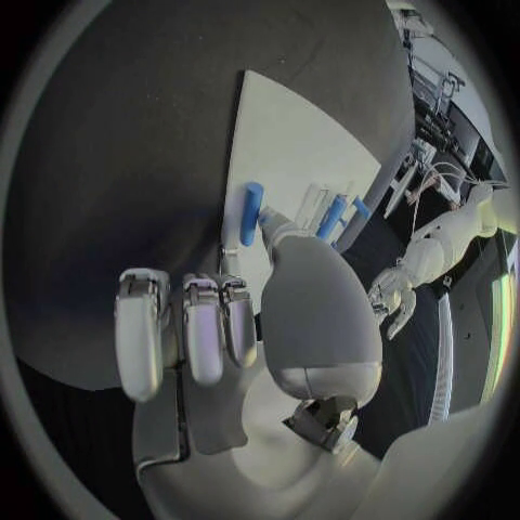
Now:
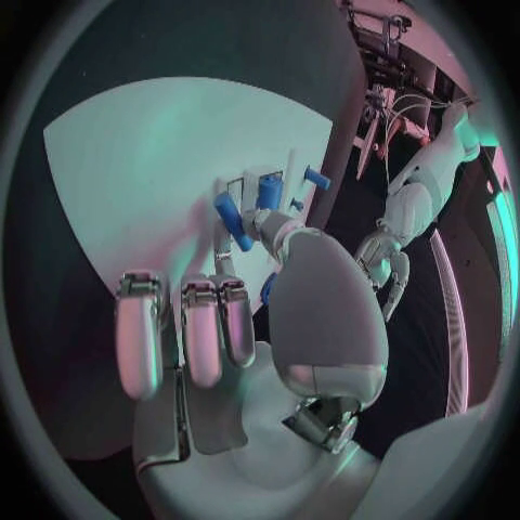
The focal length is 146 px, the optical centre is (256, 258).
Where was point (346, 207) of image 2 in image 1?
[368, 240]
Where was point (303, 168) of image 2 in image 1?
[354, 196]
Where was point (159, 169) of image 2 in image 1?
[293, 160]
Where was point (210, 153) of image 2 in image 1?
[317, 165]
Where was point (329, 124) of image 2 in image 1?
[378, 165]
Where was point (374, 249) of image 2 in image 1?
[390, 281]
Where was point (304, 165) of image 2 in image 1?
[355, 194]
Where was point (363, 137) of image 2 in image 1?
[399, 179]
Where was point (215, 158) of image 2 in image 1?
[317, 169]
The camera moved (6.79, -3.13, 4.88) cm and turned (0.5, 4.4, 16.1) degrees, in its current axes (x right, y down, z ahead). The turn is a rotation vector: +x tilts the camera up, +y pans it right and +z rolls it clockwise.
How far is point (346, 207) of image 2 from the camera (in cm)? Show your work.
In image 1: (368, 240)
Lens distortion: too large to triangulate
Estimated depth ≈ 139.7 cm
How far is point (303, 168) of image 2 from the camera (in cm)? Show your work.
In image 1: (354, 196)
Lens distortion: too large to triangulate
Estimated depth ≈ 21.9 cm
